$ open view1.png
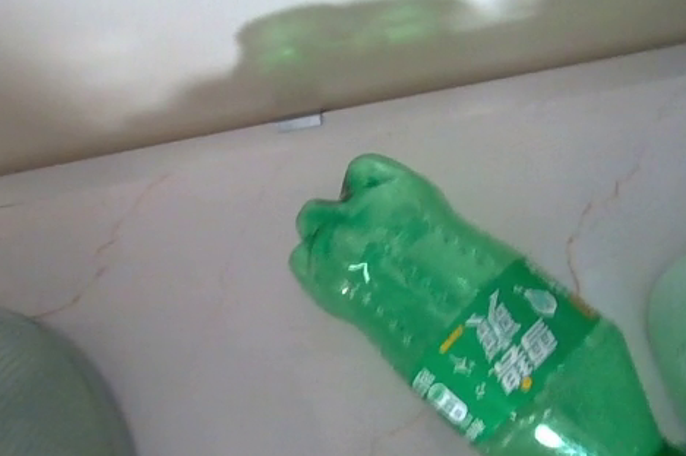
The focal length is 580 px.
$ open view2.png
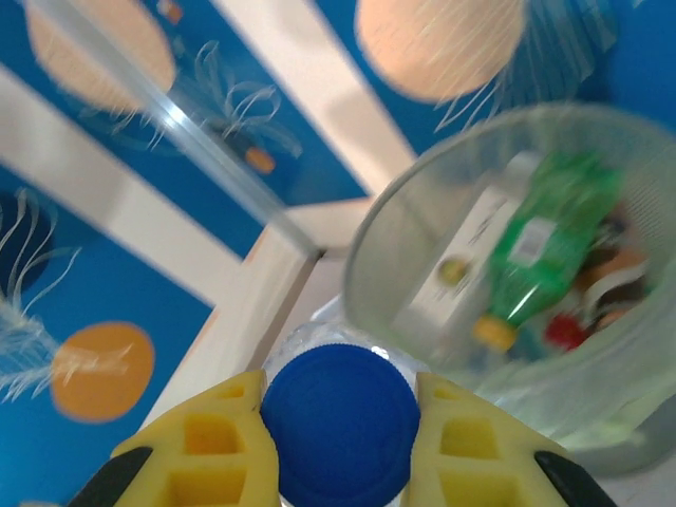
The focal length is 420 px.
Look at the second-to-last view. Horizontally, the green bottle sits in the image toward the right.
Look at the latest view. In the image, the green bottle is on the right.
